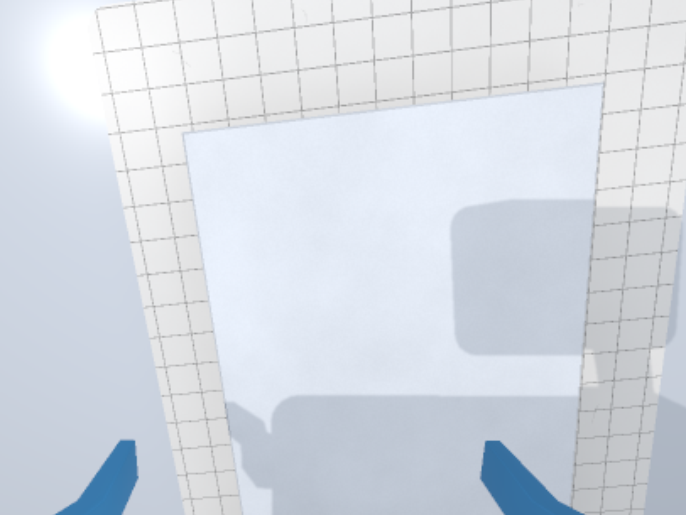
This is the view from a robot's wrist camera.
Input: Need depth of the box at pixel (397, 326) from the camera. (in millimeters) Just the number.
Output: 181
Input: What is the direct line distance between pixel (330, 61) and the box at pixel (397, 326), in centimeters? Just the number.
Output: 9.7
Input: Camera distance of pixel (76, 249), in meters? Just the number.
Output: 0.181
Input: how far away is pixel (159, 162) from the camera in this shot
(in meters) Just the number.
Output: 0.180
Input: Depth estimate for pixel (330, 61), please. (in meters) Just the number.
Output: 0.181
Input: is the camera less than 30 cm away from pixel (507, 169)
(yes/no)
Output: Yes
